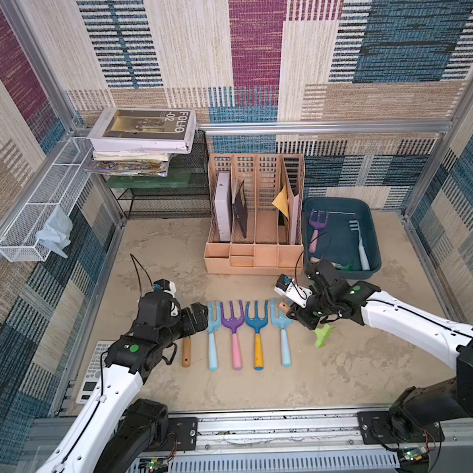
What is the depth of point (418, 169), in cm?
112.5
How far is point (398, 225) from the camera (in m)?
1.22
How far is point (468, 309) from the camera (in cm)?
94.6
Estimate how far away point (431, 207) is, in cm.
112.4
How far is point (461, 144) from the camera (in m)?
0.96
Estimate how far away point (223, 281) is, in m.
1.05
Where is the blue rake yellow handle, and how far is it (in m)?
(257, 323), 0.936 m
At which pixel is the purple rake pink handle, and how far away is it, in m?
(234, 323), 0.933 m
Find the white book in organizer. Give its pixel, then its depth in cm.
(223, 199), 98.6 cm
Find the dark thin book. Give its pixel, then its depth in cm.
(240, 203), 113.0 cm
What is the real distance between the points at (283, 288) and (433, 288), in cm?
60.1
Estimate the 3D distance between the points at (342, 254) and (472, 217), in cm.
40.5
